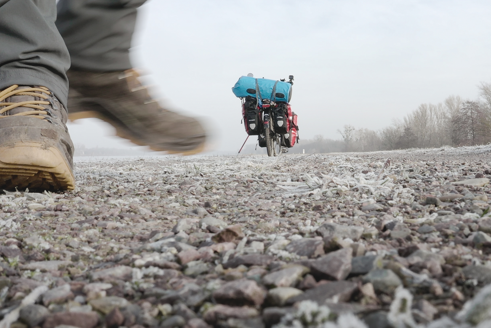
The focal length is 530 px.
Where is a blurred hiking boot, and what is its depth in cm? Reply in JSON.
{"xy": [132, 111], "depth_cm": 87.5}
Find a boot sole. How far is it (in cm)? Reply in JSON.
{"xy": [127, 135], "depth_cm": 91.9}
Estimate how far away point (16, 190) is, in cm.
64.2
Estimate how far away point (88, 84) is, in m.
0.845
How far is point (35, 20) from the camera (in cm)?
64.6
